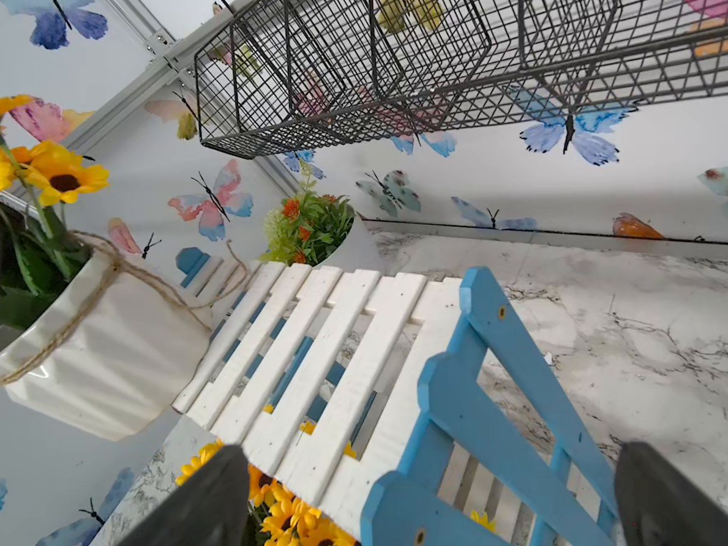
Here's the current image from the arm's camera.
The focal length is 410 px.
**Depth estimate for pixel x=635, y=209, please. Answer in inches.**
17.1

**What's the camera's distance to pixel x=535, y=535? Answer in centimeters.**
23.0

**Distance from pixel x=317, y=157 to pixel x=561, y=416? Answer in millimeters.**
640

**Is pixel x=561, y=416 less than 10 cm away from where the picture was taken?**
No.

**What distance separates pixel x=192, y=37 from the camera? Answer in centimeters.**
64.0

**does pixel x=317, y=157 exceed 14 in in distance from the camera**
Yes.

